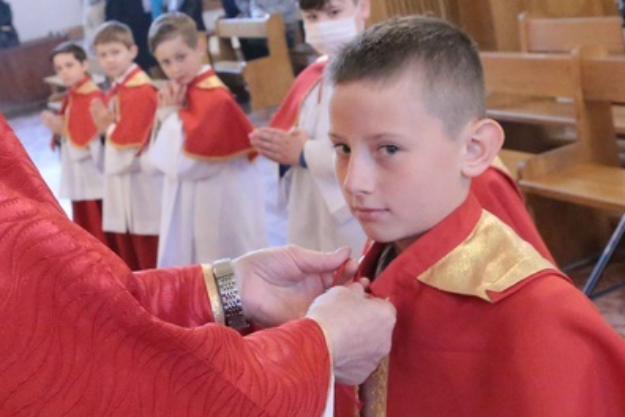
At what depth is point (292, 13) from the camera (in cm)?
1183

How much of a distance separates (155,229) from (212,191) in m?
0.72

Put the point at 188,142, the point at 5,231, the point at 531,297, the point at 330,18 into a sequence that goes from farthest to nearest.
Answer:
the point at 188,142
the point at 330,18
the point at 531,297
the point at 5,231

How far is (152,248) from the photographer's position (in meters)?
5.51

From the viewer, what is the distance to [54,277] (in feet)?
3.70

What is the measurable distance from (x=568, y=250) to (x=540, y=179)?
445 millimetres

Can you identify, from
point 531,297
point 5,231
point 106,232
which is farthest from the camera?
point 106,232

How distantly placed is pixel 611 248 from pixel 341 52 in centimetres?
277

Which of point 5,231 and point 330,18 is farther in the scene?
point 330,18

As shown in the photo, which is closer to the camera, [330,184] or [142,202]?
[330,184]

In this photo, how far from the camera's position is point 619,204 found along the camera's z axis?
14.2ft

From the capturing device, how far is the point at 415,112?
1610mm

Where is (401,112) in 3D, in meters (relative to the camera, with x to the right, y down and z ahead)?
(0.13, -0.14, 1.60)

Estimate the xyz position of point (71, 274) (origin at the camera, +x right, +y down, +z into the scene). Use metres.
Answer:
(-0.25, 0.07, 1.14)

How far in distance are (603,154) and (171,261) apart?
2.06m

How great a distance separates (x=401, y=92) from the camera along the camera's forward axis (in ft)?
5.29

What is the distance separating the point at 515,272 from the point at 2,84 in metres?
16.1

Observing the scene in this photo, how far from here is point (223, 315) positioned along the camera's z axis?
5.69 feet

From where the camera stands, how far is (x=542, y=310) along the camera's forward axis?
1479mm

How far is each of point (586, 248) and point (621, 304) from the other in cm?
79

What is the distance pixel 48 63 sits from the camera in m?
16.9

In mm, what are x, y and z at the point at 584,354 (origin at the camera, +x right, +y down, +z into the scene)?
(375, 201, 1475)

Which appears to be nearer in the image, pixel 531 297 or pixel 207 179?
pixel 531 297
